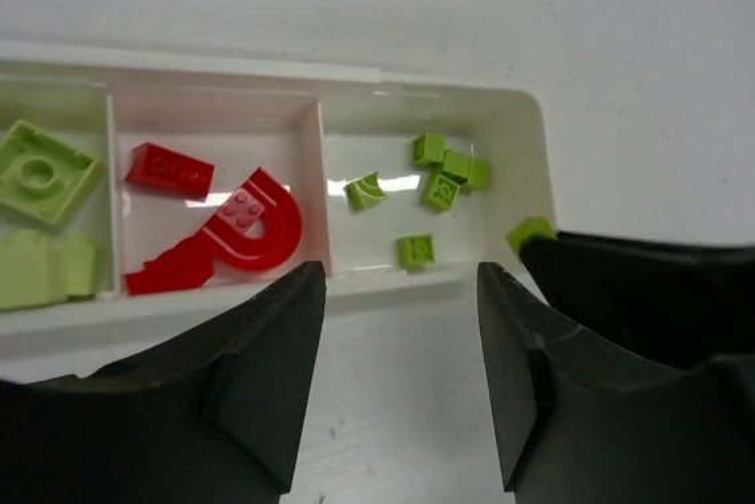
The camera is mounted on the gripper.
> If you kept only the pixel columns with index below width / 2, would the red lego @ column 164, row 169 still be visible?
yes
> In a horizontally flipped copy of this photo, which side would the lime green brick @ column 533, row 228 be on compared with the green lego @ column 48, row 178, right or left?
left
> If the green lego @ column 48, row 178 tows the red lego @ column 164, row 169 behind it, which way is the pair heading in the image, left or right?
left
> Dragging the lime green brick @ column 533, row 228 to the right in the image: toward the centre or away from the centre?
away from the centre
